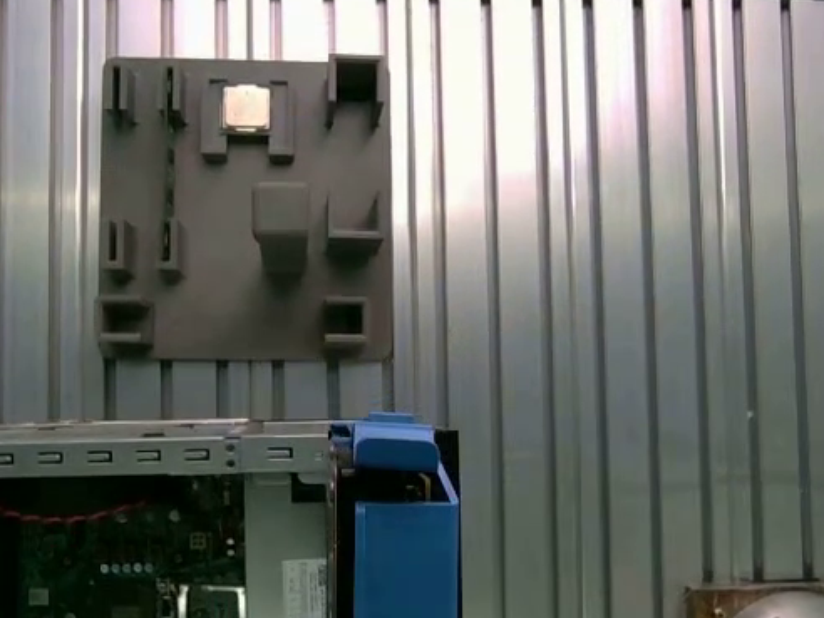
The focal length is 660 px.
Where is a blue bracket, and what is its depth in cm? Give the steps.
Location: (406, 543)
Opposite edges: (356, 525), (458, 524)
Size in the image = √((458 - 356)² + (525 - 524)²) = 102 px
True size ≈ 2.0 cm
Depth = focal length · true size / size in the image = 660 · 2.0 / 102 = 12.9 cm
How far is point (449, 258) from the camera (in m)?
0.487
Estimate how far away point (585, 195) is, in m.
0.495
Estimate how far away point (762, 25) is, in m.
0.511
